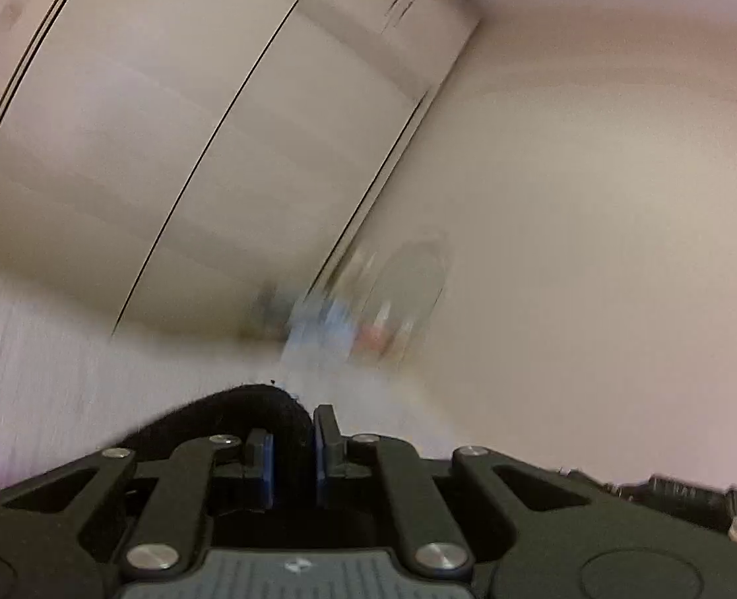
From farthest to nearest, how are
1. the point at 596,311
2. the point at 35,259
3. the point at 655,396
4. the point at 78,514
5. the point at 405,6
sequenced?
the point at 405,6
the point at 35,259
the point at 596,311
the point at 655,396
the point at 78,514

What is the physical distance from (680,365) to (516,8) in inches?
76.35

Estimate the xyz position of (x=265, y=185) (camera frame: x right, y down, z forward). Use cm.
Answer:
(-49.8, -56.2, 230.8)

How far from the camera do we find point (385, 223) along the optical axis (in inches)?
96.46

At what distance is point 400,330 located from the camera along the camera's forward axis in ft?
6.960

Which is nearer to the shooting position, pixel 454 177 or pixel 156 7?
pixel 156 7

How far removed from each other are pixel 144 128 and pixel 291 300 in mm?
1003

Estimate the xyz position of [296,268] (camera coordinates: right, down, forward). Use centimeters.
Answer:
(-38.9, -16.7, 261.5)

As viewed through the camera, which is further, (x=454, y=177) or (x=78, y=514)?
(x=454, y=177)

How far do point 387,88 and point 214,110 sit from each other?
93.5 cm

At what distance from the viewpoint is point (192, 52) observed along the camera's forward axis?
1.813 m

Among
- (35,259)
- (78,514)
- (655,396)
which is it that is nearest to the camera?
(78,514)

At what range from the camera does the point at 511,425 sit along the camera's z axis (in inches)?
61.64

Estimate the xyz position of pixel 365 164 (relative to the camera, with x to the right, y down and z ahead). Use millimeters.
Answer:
(-8, -724, 2551)

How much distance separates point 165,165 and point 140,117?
0.261m

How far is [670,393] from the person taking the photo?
47.89 inches

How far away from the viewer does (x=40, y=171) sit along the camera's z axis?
168.4 centimetres

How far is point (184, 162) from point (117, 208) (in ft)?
1.220

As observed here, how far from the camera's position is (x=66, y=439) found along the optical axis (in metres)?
0.729

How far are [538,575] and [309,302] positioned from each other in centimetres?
200.6

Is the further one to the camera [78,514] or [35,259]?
[35,259]

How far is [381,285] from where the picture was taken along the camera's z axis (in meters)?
2.297

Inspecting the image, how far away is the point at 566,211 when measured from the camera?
1707 mm
